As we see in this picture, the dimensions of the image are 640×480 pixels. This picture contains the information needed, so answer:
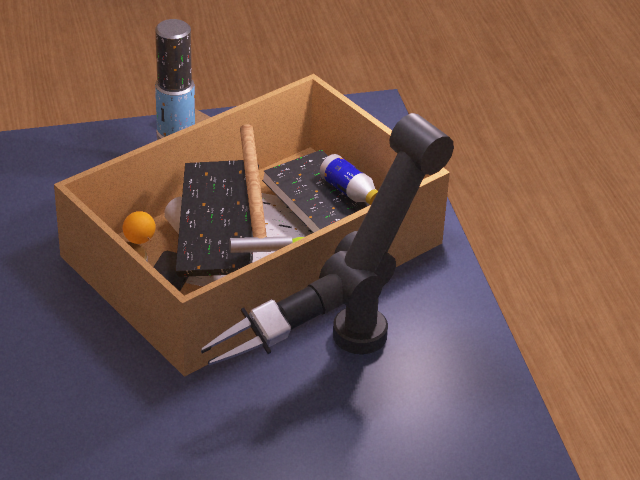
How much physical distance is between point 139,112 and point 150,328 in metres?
1.78

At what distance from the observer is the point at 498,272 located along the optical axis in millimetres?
4062

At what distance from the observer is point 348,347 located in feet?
9.39

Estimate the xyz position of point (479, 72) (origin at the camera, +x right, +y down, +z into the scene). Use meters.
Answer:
(0.463, -0.487, 4.745)

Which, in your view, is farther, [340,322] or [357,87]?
[357,87]

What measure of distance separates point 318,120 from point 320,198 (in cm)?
21.8

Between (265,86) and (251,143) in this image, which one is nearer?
(251,143)

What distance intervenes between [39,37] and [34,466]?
7.877 ft

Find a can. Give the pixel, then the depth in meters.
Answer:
(174, 109), 3.106 meters

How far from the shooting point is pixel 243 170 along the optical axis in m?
3.02

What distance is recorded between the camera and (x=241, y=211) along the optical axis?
298.3 centimetres

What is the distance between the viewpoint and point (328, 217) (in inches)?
121.34

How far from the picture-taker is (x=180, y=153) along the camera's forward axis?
10.143 feet

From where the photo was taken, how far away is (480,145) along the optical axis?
4.47 meters

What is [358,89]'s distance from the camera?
15.284ft

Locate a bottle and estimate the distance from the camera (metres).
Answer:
(348, 179), 3.082 metres

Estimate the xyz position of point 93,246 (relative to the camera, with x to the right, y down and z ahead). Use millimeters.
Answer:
(-403, 12, 2907)

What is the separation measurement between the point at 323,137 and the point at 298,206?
0.779ft
